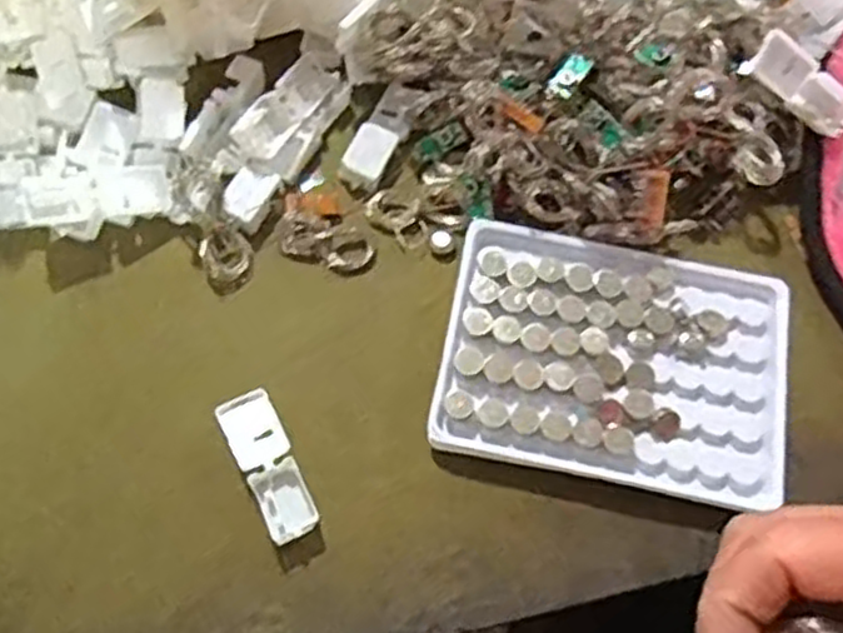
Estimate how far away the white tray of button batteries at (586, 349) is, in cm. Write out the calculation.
Endpoints: (446, 332), (786, 401)
Physical size ≈ 13.3 cm
Apparent size = √((786 - 446)² + (401 - 332)²) = 347 px
Focal length ≈ 870 px
Depth = focal length × physical size / apparent size = 870 × 13.3 / 347 = 33.3 cm
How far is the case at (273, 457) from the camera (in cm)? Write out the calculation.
Endpoints: (238, 396), (302, 537)
Physical size ≈ 5.6 cm
Apparent size = √((302 - 238)² + (537 - 396)²) = 155 px
Depth = focal length × physical size / apparent size = 870 × 5.6 / 155 = 31.4 cm
